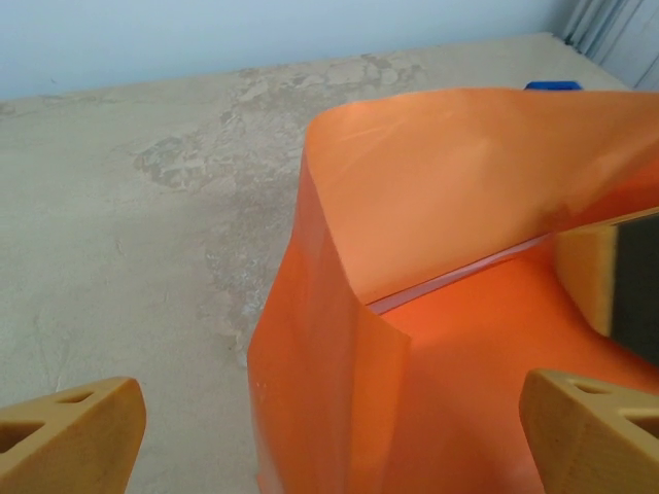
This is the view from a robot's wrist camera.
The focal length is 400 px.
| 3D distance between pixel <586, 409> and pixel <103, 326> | 29 cm |
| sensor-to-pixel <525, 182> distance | 15 cm |
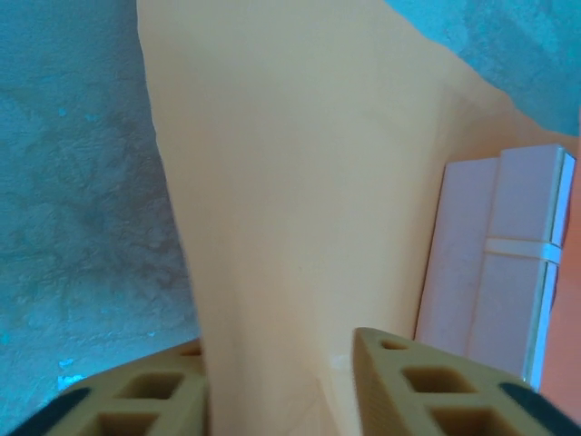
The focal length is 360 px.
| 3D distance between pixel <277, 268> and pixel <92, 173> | 9 cm |
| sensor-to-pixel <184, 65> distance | 15 cm |
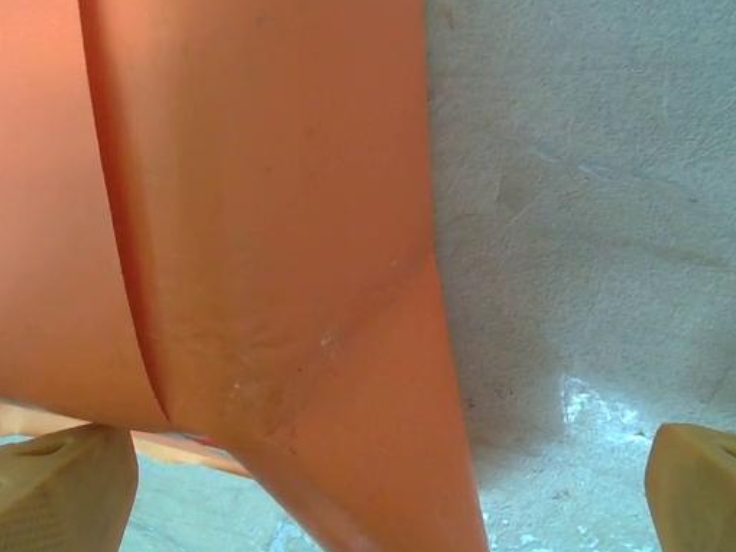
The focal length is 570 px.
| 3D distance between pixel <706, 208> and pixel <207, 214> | 8 cm |
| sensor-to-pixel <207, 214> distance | 8 cm |
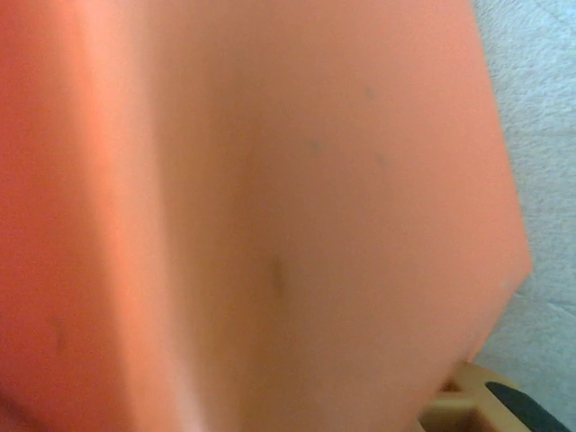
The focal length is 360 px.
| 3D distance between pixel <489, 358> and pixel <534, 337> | 1 cm |
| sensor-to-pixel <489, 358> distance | 7 cm |
